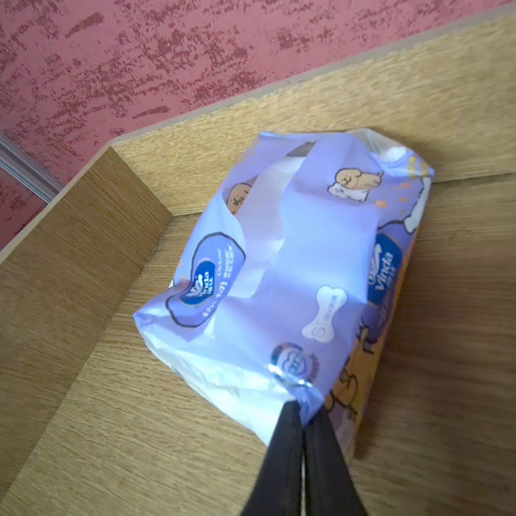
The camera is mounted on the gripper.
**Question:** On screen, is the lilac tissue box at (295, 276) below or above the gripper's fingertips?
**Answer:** above

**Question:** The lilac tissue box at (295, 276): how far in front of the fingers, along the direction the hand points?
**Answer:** 0.033 metres

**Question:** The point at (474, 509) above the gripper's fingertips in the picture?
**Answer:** no

